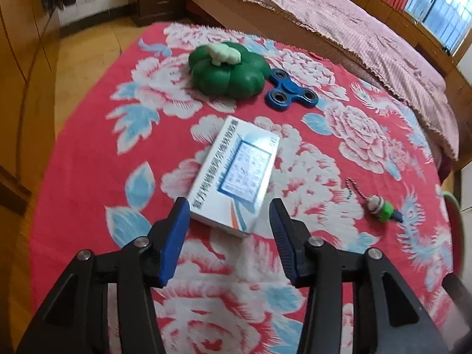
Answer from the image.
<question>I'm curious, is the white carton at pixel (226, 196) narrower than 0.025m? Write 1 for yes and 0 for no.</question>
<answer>0</answer>
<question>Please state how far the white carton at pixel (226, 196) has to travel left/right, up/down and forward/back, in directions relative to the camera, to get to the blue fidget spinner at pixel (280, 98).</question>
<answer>0.059m to the right; 0.090m up; 0.088m forward</answer>
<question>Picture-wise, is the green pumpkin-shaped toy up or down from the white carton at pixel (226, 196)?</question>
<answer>up</answer>
